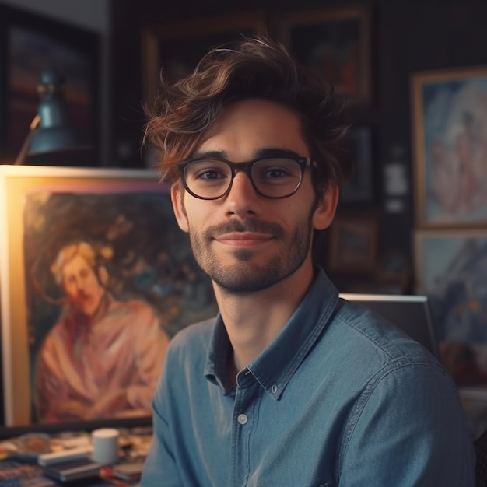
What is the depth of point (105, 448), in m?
1.854
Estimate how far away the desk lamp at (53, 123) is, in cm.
227.0
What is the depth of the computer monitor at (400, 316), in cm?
169.2
